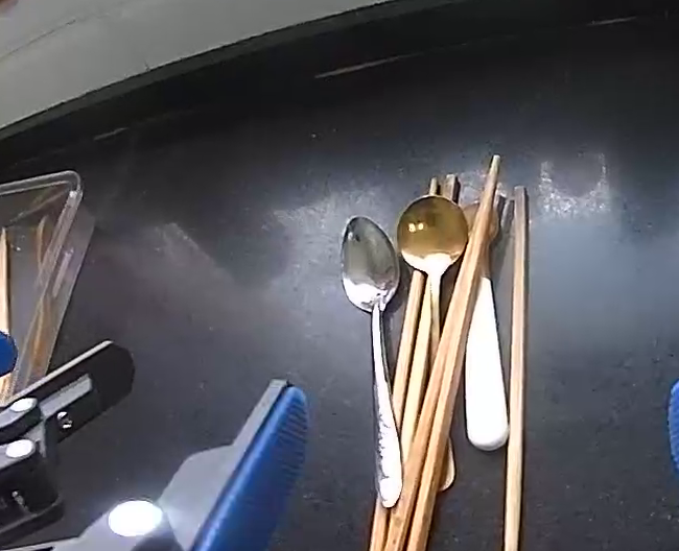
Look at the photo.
Tell me how far into the scene the white-handled utensil @ 485,379 sits, measured from the camera. Roughly is fine. Answer in a sentence. Answer: By my estimate, the white-handled utensil @ 485,379 is 30 centimetres from the camera.
Distance from camera: which is greater, the surface at 110,373 or the surface at 122,135? Answer in a sentence. Answer: Comparing the surface at 122,135 and the surface at 110,373, the more distant object is the surface at 122,135.
From this vantage point, how far off is the surface at 107,294? Roughly is fine. Answer in a sentence. Answer: From the viewpoint of this photo, the surface at 107,294 is 46 centimetres away.
Find the real distance, not the image one, between the surface at 122,135 and the white-handled utensil @ 485,379. Roughly is fine. Answer in a sentence. Answer: Between the surface at 122,135 and the white-handled utensil @ 485,379, the distance is 41 centimetres.
nearer the camera? the surface at 502,87 or the surface at 629,425
Answer in a sentence. Answer: Of the surface at 502,87 and the surface at 629,425, the shallower in depth is the surface at 629,425.
